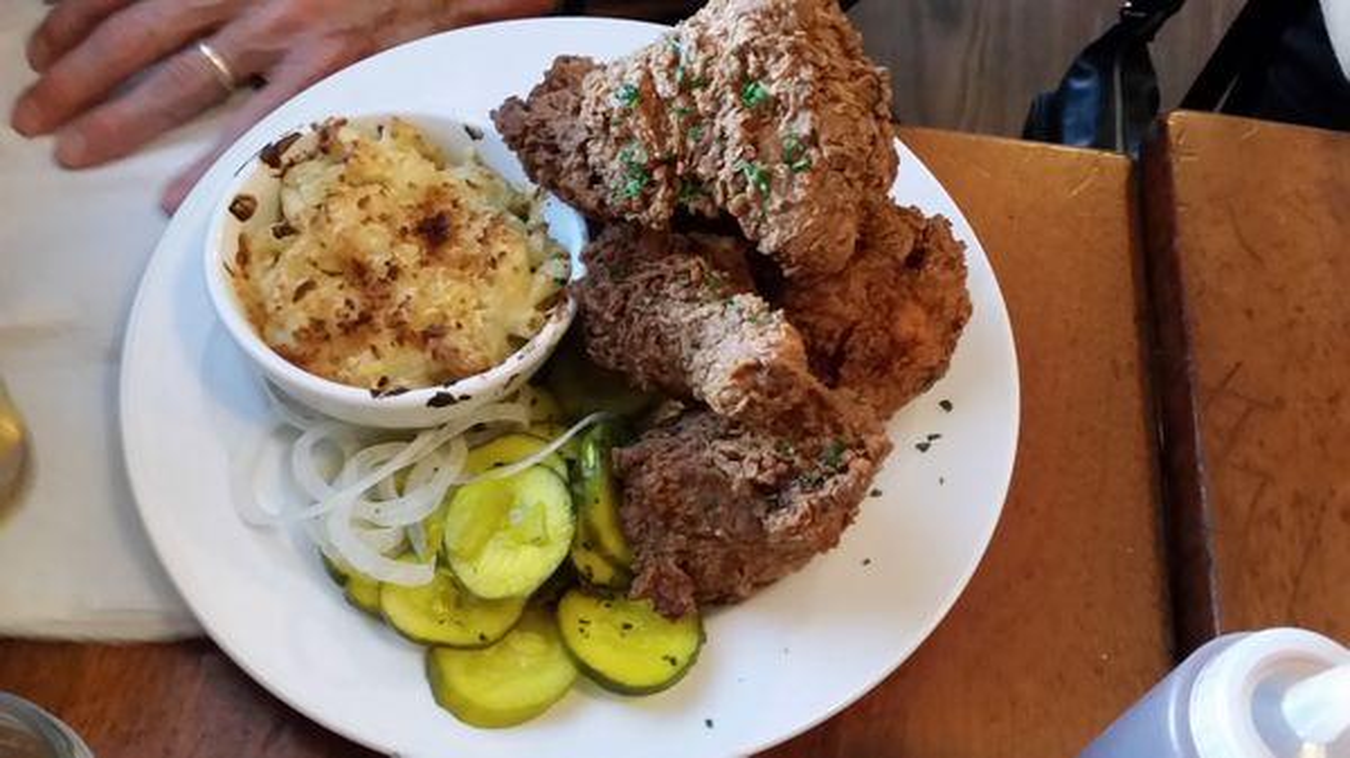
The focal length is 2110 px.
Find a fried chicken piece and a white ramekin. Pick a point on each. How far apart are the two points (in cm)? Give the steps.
Fried chicken piece: at (698, 329), depth: about 59.1 cm
White ramekin: at (363, 399), depth: about 61.1 cm
Difference across the image: about 9.9 cm
Depth difference = 61.1 - 59.1 = 2.0 cm
Straight-line distance = sqrt(difference across the image^2 + depth difference^2) = sqrt(9.9^2 + 2.0^2) = 10.1 cm
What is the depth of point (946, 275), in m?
0.63
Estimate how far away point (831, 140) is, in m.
0.58
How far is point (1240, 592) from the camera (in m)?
0.64
